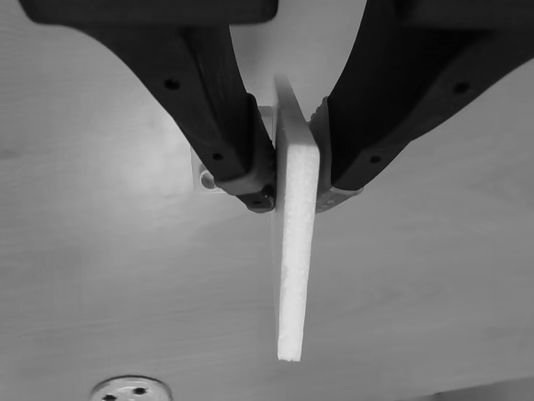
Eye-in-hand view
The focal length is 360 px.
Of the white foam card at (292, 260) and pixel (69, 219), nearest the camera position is the white foam card at (292, 260).
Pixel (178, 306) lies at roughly 31 centimetres from the camera.
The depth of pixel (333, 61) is 22 centimetres.
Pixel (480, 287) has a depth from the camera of 34 centimetres.
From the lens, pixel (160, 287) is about 30 centimetres away.
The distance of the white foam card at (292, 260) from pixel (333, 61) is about 17 centimetres.
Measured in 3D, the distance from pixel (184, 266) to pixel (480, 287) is 27 centimetres.
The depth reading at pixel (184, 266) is 29 centimetres.
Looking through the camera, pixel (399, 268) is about 31 centimetres away.
